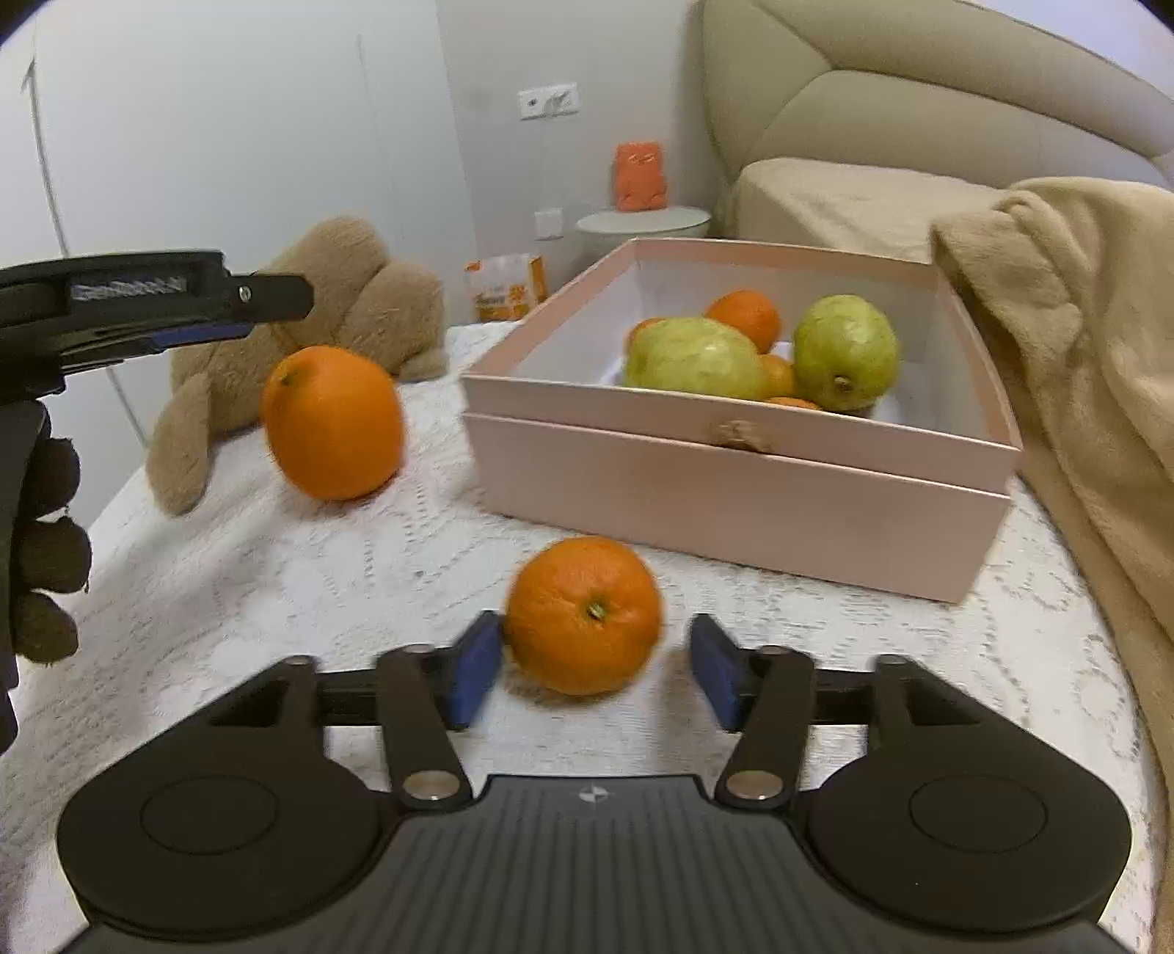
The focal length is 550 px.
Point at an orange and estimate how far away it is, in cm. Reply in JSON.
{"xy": [585, 604], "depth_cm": 13.4}
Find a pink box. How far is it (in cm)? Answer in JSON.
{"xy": [894, 498], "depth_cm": 15.4}
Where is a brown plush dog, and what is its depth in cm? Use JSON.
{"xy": [381, 310], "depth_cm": 31.5}
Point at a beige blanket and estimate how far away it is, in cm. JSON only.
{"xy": [1041, 312], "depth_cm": 18.6}
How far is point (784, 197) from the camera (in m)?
0.801
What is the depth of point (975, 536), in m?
0.149
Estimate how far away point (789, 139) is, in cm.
106.1
